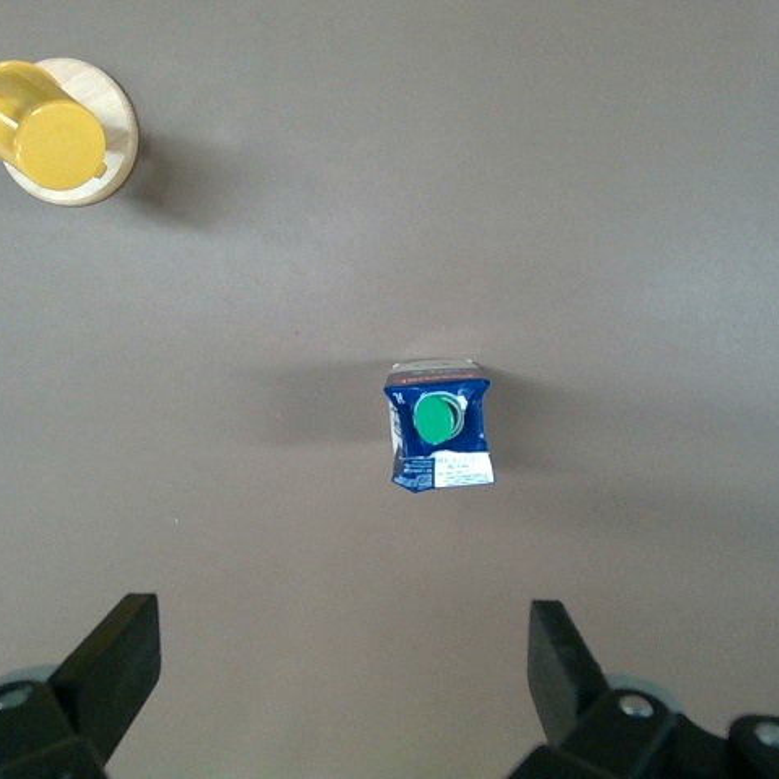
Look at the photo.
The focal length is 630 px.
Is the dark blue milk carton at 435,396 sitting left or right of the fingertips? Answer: To reach the dark blue milk carton at 435,396, the hand has to go right.
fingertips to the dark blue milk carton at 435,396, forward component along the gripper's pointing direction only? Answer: The forward distance from the fingertips along the approach axis to the dark blue milk carton at 435,396 is 25.0 cm.
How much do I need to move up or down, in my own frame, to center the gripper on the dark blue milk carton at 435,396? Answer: In the wrist camera image, the vertical offset of the dark blue milk carton at 435,396 from the gripper's pointing line is 4.0 cm up.
